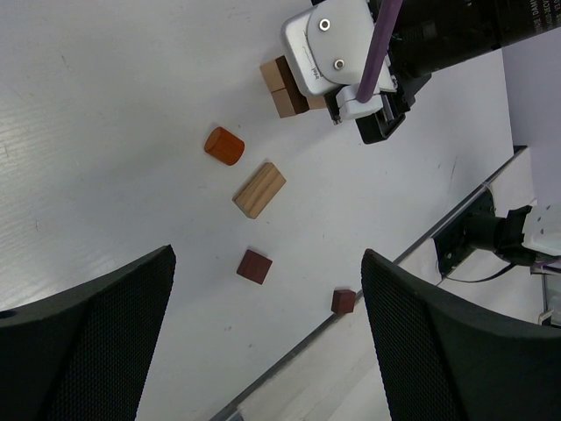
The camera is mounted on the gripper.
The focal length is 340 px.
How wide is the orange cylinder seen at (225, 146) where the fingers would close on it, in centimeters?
Maybe 3.9 cm.
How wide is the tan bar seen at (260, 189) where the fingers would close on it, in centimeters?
Maybe 3.2 cm.
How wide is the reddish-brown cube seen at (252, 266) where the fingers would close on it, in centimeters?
Maybe 3.2 cm.
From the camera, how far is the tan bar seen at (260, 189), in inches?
Maybe 14.8 in.
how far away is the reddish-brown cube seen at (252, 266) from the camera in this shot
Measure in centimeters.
38.2 cm or so.
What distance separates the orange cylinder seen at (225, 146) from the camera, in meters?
0.334 m, roughly.
